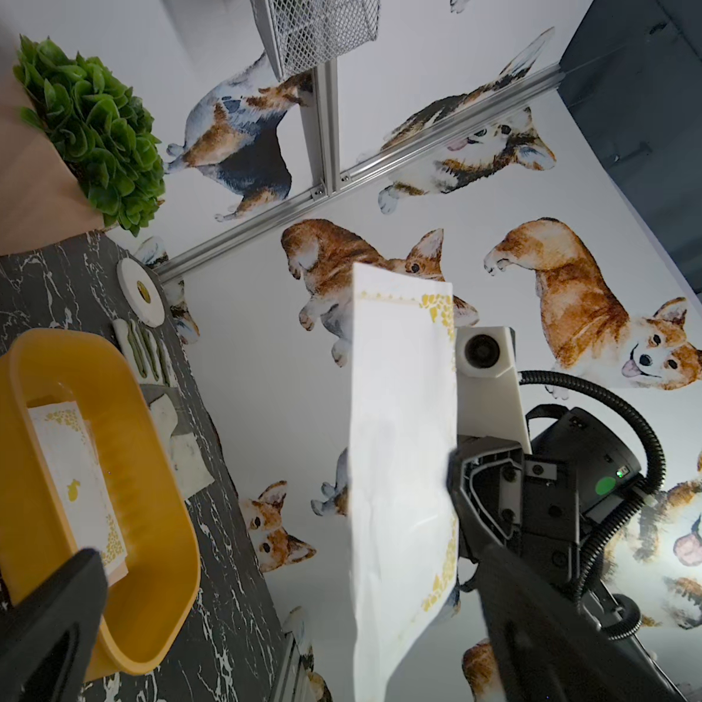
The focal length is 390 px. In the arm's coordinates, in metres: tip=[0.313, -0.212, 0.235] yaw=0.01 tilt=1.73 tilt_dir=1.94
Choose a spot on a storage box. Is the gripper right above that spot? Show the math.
Storage box: at (34, 378)
Going straight down, the gripper lands: left of the image
Offset right in the image ≈ -0.099 m, ignoring height (the point only appears right of the landing spot because of the viewpoint)
Offset up in the image ≈ 0.245 m
Image right, in the arm's axes = (cos(yaw), sin(yaw)) = (cos(0.01), sin(0.01)) = (1.000, 0.010)
Image up, in the arm's axes = (-sin(yaw), cos(yaw)) = (-0.010, 1.000)
Move = offset right × image right + offset up × image up = -0.099 × (1.000, 0.010) + 0.245 × (-0.010, 1.000) = (-0.101, 0.244) m
Target = tip + move = (0.313, -0.212) + (-0.101, 0.244) = (0.212, 0.032) m
Distance to move = √((-0.101)² + 0.244²) = 0.264 m
Lined up (within 0.02 m)? 0.264 ≥ 0.02, so no
